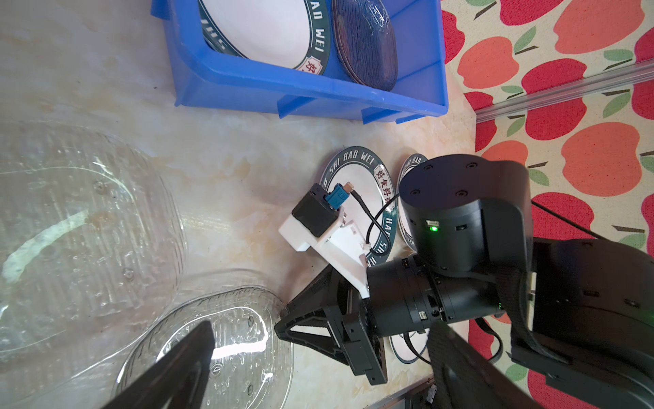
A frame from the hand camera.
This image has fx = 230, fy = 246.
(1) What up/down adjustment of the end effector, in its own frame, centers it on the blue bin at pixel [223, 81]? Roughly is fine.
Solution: Up 3 in
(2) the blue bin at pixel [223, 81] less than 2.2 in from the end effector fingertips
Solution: No
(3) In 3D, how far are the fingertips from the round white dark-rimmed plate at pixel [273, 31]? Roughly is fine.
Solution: ~11 in
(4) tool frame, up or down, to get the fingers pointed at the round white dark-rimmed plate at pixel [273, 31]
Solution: Up
